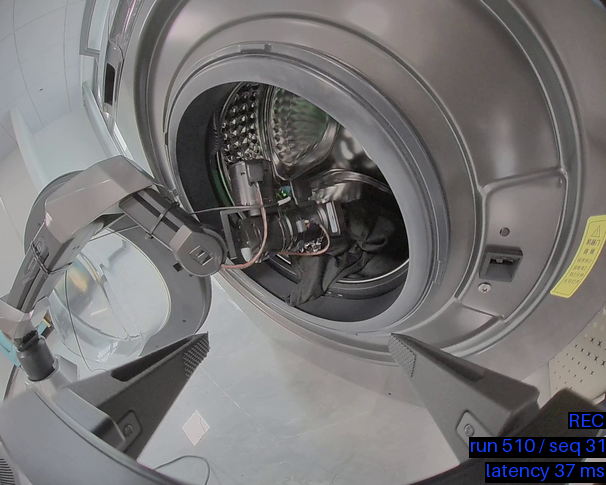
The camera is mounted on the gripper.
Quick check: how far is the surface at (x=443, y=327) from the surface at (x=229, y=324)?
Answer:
72.6 cm or so.
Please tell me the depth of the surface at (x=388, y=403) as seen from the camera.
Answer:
It's about 32.9 cm away.
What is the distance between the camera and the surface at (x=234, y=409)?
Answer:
Depth: 42.2 cm.
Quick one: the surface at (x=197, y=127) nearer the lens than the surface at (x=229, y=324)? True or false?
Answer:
true
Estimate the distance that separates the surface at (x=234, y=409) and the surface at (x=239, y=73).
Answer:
Looks like 68.1 cm.
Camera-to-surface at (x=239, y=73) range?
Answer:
I'd estimate 8.4 cm.
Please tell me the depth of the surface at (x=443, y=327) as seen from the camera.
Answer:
The camera is 13.6 cm from the surface at (x=443, y=327).
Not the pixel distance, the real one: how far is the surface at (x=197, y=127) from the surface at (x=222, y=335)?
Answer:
70.5 cm or so.
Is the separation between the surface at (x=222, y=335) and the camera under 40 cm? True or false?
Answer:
false
